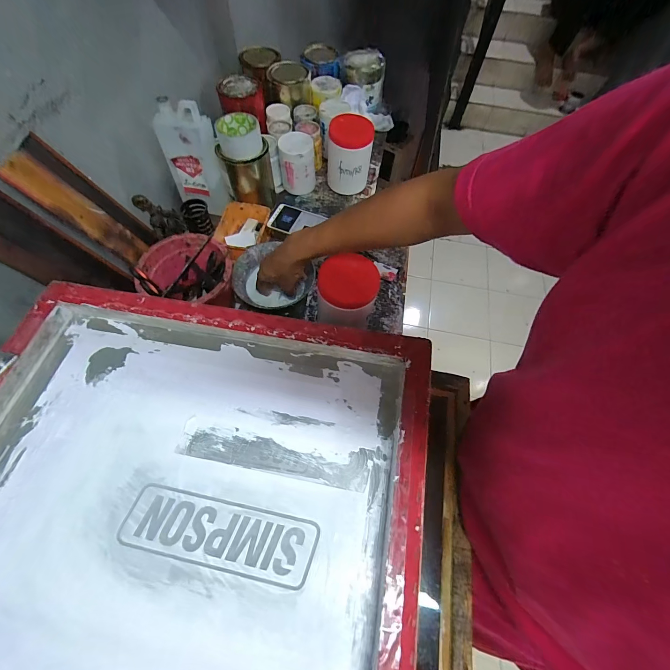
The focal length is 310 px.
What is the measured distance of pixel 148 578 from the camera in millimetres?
291

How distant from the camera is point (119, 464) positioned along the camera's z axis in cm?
33.8

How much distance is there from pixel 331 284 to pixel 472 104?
2456 mm

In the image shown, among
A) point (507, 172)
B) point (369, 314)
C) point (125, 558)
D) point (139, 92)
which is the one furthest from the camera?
point (139, 92)

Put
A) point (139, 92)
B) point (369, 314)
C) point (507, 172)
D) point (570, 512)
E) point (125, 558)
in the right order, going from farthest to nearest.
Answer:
point (139, 92)
point (369, 314)
point (125, 558)
point (507, 172)
point (570, 512)

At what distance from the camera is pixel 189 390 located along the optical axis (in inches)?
14.76

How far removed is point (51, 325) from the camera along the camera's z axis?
394 mm

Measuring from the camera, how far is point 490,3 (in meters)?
1.741

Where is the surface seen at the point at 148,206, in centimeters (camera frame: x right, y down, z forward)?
(-31.8, -21.8, 52.9)

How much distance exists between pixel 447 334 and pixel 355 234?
1.208m

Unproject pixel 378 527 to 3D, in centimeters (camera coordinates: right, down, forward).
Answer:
(4.3, 19.1, 30.8)

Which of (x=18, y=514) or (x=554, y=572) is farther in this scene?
(x=18, y=514)

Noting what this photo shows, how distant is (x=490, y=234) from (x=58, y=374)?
0.519m

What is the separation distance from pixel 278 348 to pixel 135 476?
20.5cm

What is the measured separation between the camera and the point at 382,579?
288mm

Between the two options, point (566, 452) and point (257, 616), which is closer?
point (566, 452)

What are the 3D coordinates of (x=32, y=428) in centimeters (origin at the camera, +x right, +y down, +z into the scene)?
(-34.6, 10.6, 35.4)

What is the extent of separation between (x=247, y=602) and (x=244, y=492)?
9.1cm

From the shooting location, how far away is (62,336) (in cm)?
40.9

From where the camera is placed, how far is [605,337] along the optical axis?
18.0cm

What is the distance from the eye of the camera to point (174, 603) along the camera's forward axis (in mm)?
282

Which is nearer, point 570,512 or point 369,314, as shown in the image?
point 570,512

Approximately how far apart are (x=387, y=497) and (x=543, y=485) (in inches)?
5.92
